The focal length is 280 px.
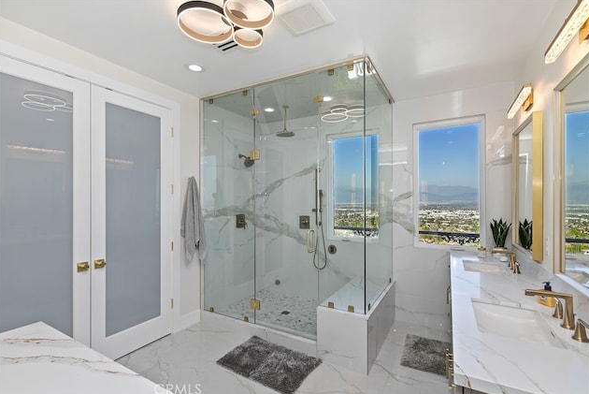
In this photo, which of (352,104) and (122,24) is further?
(352,104)

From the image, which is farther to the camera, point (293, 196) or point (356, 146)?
point (293, 196)

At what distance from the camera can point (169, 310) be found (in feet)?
9.81

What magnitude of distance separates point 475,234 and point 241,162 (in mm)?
2733

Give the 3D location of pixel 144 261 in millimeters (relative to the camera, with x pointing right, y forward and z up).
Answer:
(-1479, 2756, -636)

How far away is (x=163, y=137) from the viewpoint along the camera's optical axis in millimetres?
2927

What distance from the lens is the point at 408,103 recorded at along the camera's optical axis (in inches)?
131

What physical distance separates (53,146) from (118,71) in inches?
34.9

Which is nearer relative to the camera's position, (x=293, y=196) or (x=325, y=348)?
(x=325, y=348)

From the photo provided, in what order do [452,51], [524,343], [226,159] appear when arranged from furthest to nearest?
[226,159], [452,51], [524,343]

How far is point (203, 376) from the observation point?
2.26 meters

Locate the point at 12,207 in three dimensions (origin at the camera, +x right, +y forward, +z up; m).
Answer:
(-1.94, 1.92, -0.07)

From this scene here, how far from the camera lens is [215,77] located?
9.12 ft

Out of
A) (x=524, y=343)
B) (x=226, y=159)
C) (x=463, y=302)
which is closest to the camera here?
(x=524, y=343)

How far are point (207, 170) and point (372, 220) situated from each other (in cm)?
201

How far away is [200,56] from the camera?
2.37m

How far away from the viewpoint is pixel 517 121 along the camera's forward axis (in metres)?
2.63

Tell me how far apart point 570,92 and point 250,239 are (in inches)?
114

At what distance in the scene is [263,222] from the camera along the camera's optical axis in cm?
323

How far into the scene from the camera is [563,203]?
163 centimetres

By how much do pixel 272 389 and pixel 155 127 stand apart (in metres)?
2.60

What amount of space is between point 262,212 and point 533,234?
7.87 ft

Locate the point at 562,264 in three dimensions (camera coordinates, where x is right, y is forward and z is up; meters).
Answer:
(1.58, 1.66, -0.40)
